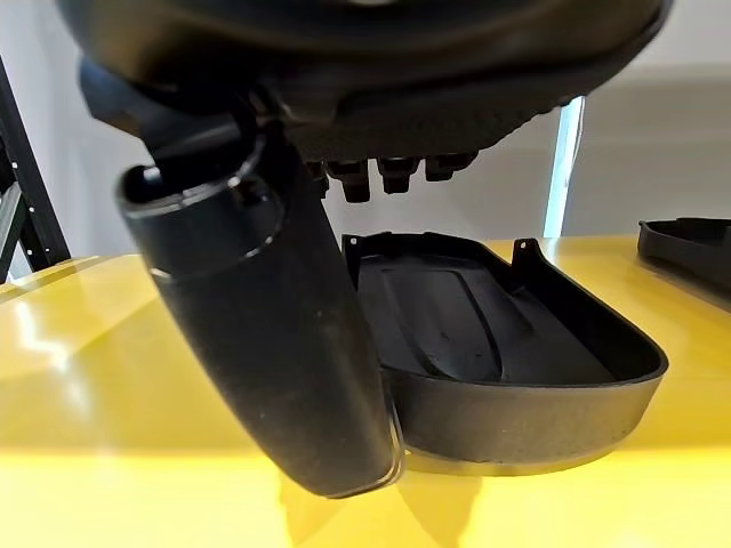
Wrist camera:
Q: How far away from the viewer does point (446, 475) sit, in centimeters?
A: The camera is 12.3 cm from point (446, 475).
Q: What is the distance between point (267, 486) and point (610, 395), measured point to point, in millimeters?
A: Roughly 121 mm in a straight line.
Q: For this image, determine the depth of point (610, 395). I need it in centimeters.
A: Roughly 11.3 cm.
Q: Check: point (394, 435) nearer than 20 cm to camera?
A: yes
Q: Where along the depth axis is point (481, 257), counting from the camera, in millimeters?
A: About 315 mm from the camera.
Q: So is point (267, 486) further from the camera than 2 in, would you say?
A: yes
